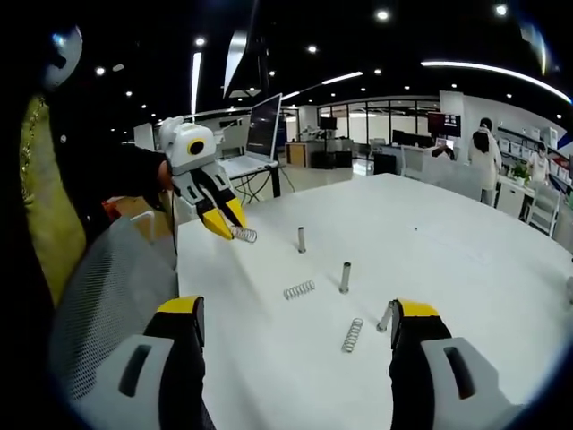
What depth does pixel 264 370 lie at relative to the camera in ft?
0.576

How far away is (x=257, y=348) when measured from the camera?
0.673 feet

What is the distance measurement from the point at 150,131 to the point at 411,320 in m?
6.934

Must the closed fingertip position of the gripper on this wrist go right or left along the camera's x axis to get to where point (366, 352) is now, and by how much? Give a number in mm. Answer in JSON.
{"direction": "right", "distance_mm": 88}

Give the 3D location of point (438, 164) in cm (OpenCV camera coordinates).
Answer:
(89.7, -34.1, 90.3)

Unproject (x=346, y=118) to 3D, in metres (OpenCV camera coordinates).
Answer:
(1.688, -3.311, 5.492)

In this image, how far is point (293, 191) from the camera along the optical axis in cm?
334.1

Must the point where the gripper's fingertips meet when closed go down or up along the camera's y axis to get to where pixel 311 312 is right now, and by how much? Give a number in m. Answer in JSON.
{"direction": "down", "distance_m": 0.079}

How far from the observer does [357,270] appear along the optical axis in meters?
0.340

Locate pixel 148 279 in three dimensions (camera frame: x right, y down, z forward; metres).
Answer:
(-0.264, 0.108, 0.253)

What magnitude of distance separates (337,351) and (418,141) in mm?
5421

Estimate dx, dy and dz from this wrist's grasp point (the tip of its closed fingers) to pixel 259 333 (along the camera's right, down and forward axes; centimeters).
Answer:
(-5.4, 10.0, 10.3)

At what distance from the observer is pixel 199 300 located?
0.307 ft

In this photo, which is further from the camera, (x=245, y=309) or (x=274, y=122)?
(x=274, y=122)

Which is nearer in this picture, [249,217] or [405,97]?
[249,217]

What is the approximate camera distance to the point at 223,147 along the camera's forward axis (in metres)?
5.241

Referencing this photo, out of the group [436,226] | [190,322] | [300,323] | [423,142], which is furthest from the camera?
[423,142]

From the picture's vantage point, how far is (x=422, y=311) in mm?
75

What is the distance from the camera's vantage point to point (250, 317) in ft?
0.835

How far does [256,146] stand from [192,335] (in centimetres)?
75.0

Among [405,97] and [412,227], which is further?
[405,97]

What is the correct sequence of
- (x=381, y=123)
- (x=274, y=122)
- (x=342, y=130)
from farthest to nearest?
(x=342, y=130) → (x=381, y=123) → (x=274, y=122)

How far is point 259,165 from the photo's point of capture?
61.9cm

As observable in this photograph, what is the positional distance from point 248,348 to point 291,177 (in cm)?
413.7

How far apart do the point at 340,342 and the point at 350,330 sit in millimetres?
25

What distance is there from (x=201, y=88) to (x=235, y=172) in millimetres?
5268

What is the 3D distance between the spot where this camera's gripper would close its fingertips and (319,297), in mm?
179
